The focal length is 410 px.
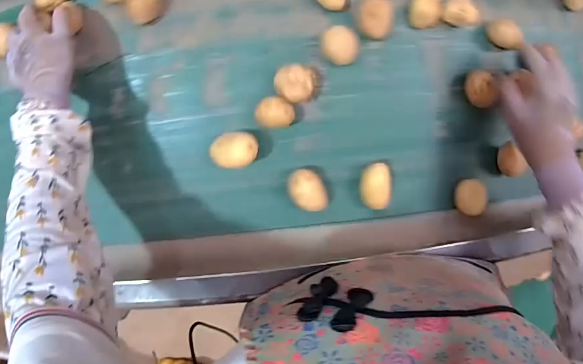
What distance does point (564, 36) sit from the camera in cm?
48.3

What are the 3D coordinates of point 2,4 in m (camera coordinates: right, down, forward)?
(-0.400, -0.238, 0.414)

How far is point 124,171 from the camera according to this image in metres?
0.494

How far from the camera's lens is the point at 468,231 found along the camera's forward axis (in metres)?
0.514

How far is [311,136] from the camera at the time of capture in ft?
1.633

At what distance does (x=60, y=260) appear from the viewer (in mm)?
299

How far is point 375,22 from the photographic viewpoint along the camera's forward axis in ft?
1.437

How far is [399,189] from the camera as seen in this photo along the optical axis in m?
0.509

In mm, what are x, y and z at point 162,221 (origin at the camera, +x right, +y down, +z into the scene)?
(-168, 52, 511)

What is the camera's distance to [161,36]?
1.508 feet

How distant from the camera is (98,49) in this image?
457mm

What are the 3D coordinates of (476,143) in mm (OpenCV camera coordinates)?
(249, -52, 509)
